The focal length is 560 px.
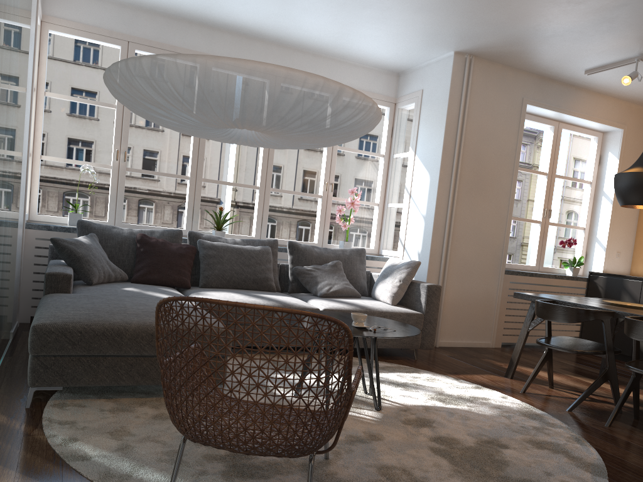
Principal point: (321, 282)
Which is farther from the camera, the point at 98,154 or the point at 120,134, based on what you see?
the point at 98,154

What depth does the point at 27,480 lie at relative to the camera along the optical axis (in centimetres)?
192

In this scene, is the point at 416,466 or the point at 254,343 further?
the point at 416,466

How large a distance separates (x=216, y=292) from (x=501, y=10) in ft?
9.97

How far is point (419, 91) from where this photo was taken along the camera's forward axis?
18.5 feet

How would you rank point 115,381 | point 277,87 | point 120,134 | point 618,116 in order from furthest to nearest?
point 618,116 > point 120,134 > point 115,381 > point 277,87

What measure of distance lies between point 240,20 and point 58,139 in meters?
58.2

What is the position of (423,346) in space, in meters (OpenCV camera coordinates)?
(0.86, 0.54, 4.70)

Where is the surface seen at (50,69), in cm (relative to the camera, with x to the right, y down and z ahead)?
(-2681, -2113, 5495)

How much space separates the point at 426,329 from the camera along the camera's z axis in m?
4.69

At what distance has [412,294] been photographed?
4.84 meters

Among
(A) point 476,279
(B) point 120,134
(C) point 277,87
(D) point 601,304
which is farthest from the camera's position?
(A) point 476,279

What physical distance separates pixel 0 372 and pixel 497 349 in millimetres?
4390

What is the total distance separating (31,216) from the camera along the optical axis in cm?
472

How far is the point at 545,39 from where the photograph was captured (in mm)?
4648

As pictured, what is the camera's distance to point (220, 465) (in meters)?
2.18

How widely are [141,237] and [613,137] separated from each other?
524cm

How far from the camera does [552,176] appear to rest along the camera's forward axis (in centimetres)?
614

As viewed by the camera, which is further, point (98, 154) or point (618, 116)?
point (98, 154)

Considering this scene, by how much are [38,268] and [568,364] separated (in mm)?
4765

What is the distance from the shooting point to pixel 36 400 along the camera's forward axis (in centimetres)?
273

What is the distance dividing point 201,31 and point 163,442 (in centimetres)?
411

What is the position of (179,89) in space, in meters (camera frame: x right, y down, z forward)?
(-0.62, -0.85, 2.44)
